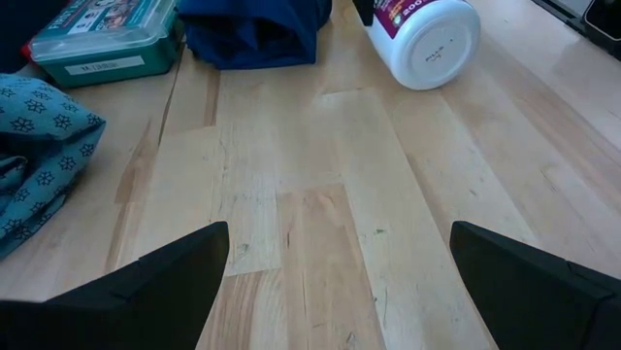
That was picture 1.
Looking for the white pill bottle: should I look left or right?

right

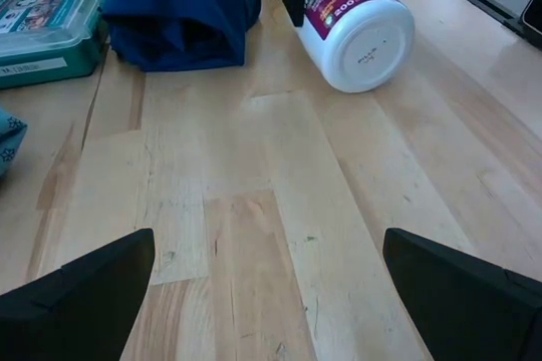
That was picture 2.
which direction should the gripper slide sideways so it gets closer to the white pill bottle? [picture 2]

right

